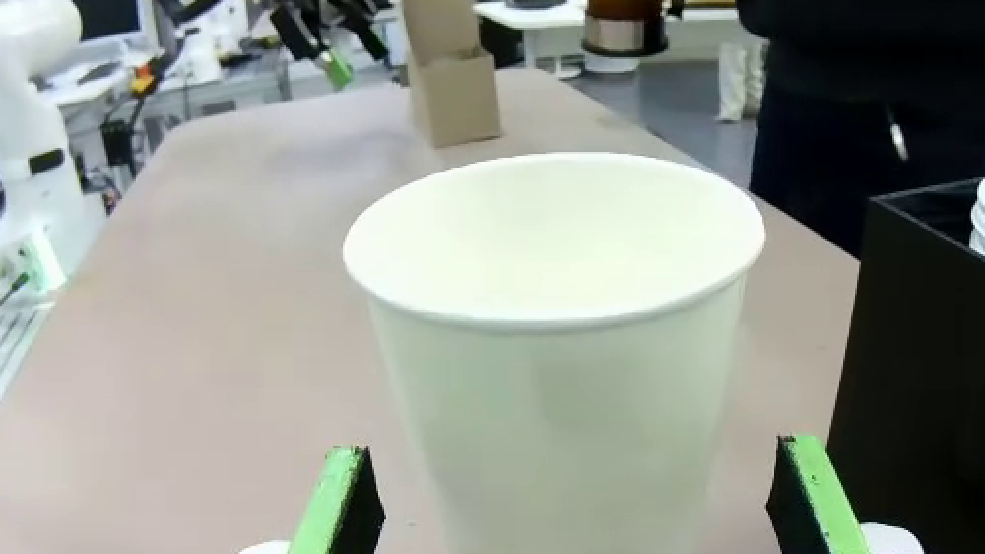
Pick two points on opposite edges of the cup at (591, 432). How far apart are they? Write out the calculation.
Physical size ≈ 7.3 cm
Opposite edges: (390, 387), (714, 460)
Size in the image = sqrt((714 - 390)^2 + (460 - 387)^2) = 332 px
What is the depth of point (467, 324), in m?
0.12
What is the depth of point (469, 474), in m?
0.14
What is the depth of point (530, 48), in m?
1.88
